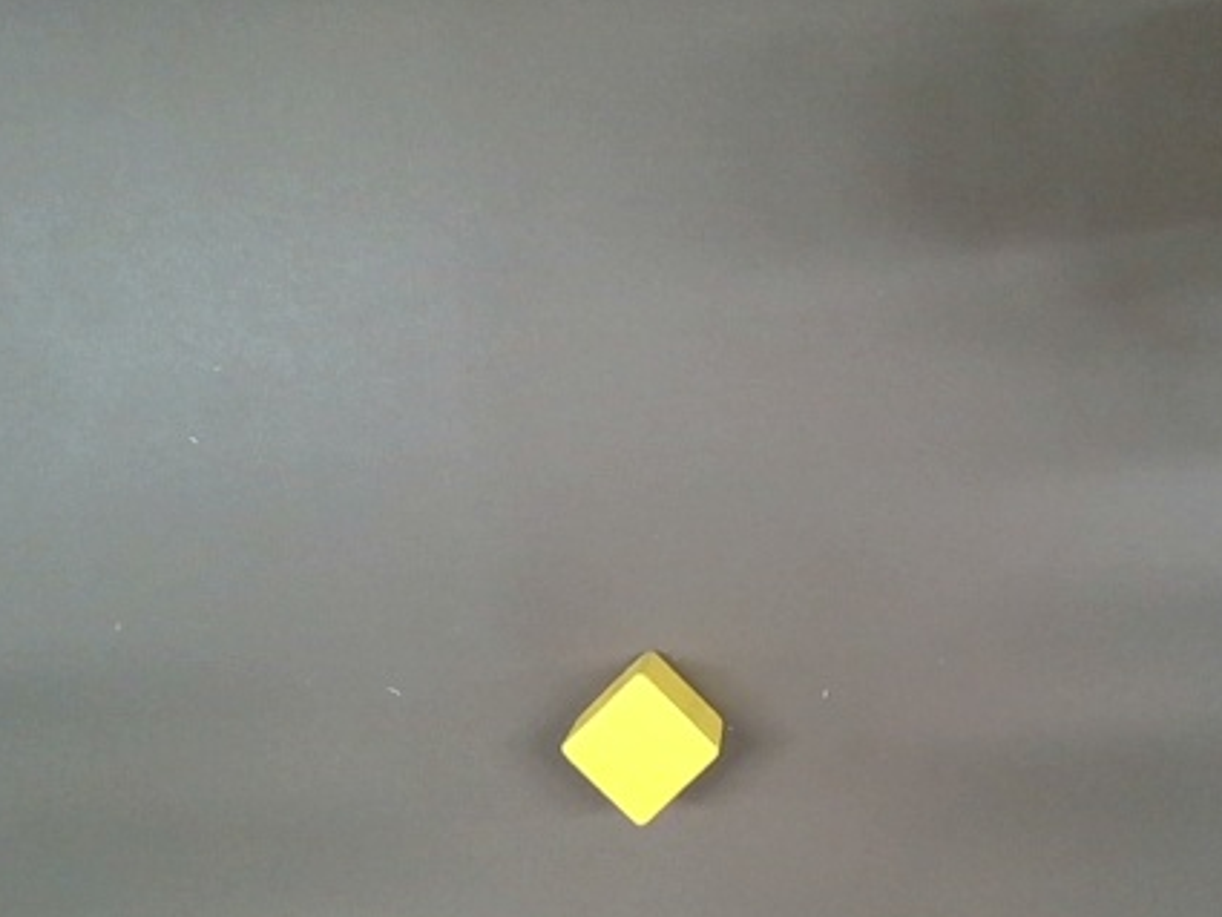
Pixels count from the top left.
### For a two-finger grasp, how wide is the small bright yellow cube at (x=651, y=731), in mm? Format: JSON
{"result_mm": 60}

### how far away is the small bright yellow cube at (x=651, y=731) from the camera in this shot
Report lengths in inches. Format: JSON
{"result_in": 18.1}

